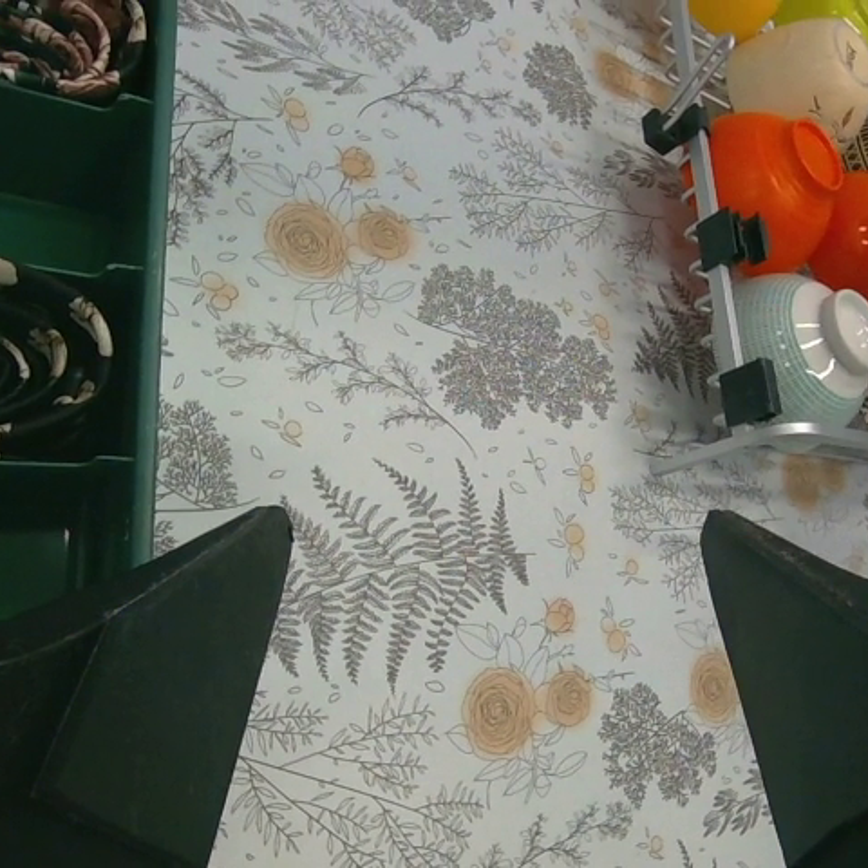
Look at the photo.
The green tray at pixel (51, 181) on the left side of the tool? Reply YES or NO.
YES
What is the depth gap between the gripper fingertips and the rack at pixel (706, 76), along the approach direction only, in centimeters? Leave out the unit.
33.6
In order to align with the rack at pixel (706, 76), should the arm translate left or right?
right
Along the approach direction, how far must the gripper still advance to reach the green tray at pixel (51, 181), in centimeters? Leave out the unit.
15.7
